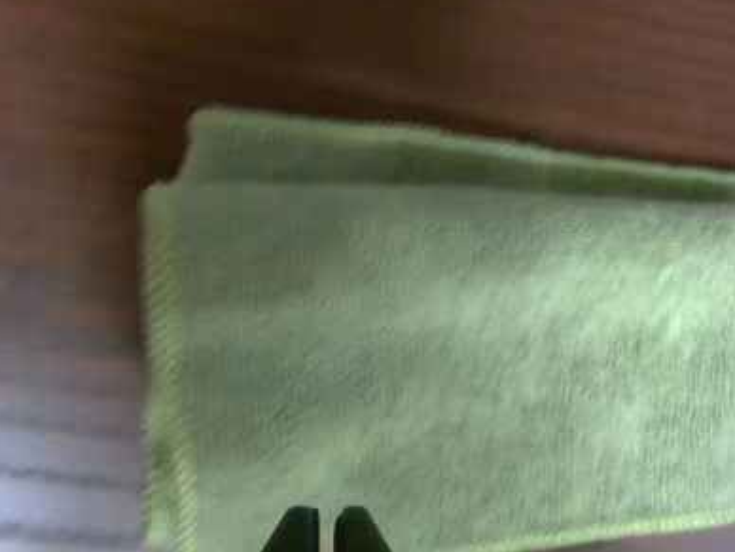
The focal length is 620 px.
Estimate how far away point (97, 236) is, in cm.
14.0
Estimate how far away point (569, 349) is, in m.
0.172
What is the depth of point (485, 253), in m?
0.156
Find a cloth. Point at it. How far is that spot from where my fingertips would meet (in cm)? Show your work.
Where the fingertips would meet: pixel (316, 537), depth ≈ 9.5 cm
Cloth: pixel (531, 346), depth ≈ 16.8 cm
Ahead = object depth − fingertip depth = 16.8 − 9.5 = 7.3 cm
Right of the fingertips ≈ 5.8 cm
Down from the fingertips ≈ -2.7 cm
Straight-line distance = √(ahead² + right² + down²) = √(7.3² + 5.8² + (-2.7)²) = 9.7 cm
